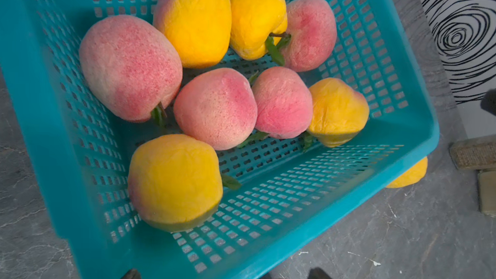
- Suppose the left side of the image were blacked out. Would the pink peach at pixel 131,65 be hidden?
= yes
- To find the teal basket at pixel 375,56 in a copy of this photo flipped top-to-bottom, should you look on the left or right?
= right
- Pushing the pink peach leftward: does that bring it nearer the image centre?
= no
